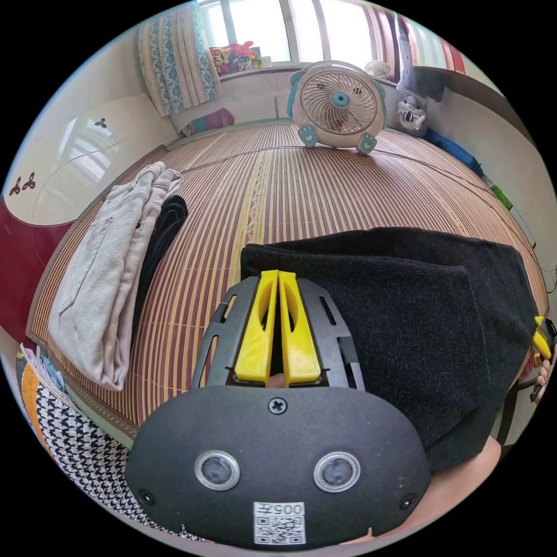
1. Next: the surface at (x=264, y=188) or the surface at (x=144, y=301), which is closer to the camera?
surface at (x=144, y=301)
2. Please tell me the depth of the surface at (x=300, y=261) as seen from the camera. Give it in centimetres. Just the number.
19.0
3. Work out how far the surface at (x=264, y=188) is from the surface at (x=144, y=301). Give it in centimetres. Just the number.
30.2
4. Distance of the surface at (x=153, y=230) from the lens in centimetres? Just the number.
21.0
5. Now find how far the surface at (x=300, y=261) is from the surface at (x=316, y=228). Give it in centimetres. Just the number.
8.0
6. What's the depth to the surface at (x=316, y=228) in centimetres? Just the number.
23.6
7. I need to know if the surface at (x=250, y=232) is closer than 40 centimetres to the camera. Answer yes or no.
yes
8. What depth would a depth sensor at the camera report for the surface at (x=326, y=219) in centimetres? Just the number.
24.4
